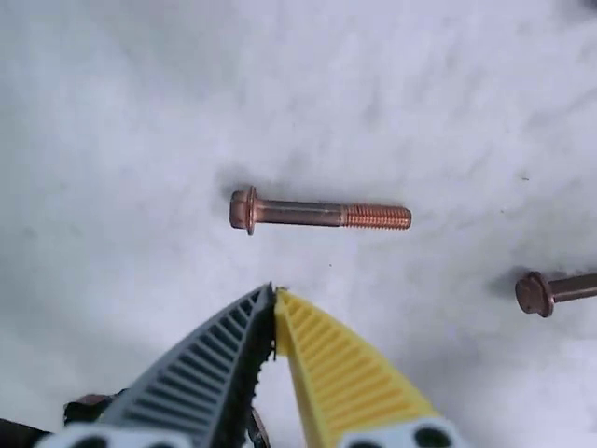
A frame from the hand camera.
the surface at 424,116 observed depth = 157 millimetres.
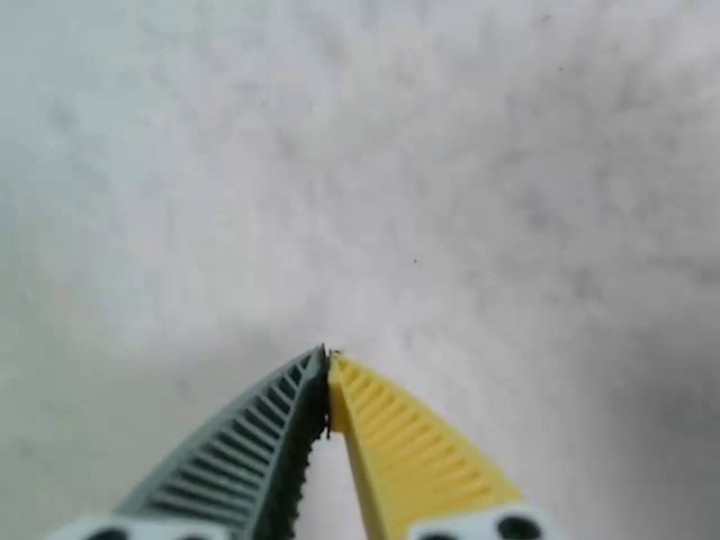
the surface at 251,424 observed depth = 99 millimetres.
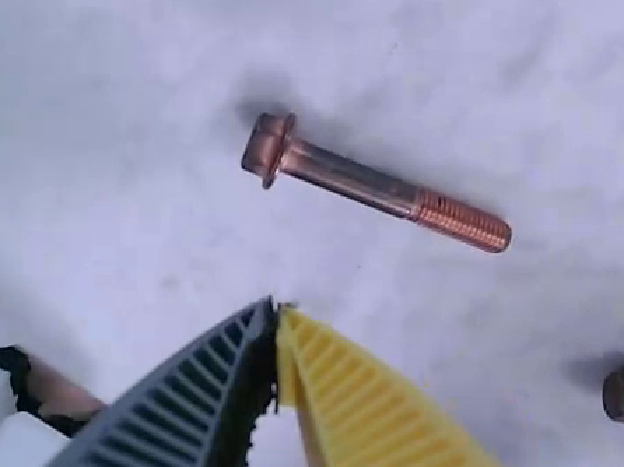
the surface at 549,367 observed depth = 204 millimetres.
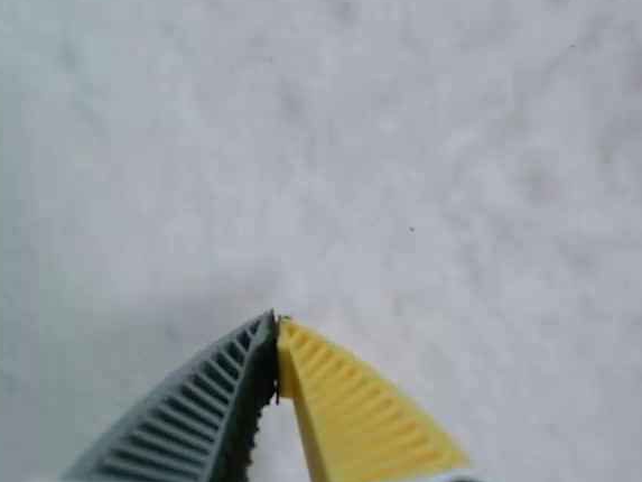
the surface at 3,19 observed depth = 163 millimetres.
